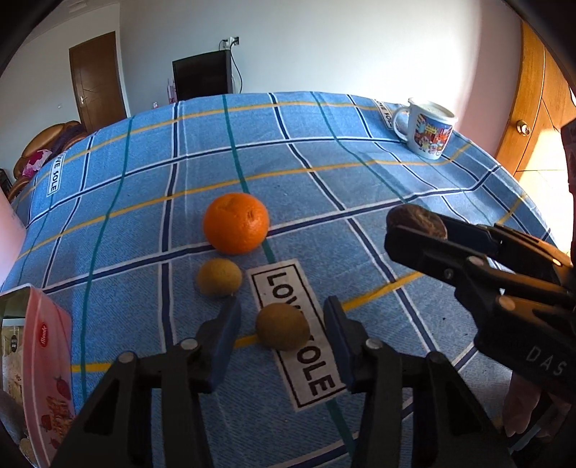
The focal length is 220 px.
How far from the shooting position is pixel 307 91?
12.59 inches

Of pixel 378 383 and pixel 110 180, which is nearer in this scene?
pixel 378 383

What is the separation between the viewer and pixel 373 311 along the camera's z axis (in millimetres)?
129

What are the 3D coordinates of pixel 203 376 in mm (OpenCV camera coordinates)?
(-26, 44, 62)

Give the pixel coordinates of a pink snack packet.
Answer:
(47, 364)

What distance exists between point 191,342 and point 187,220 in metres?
0.13

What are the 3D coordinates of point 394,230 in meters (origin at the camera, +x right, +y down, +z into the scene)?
(0.055, -0.008, 0.097)

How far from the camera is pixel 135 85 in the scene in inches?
83.53

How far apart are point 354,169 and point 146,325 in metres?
0.26

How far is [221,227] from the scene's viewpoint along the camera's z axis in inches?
5.45

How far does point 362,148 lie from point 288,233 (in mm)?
218

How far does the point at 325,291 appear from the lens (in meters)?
0.14

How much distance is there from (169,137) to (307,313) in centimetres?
28.4

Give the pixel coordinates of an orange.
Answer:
(236,222)

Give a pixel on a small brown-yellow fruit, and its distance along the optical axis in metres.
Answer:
[283, 326], 0.105 metres

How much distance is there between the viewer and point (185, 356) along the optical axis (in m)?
0.07

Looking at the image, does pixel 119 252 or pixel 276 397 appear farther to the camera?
pixel 119 252

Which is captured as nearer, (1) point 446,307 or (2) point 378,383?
(2) point 378,383

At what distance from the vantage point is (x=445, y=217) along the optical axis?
0.11 m

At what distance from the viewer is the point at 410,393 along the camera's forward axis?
92mm
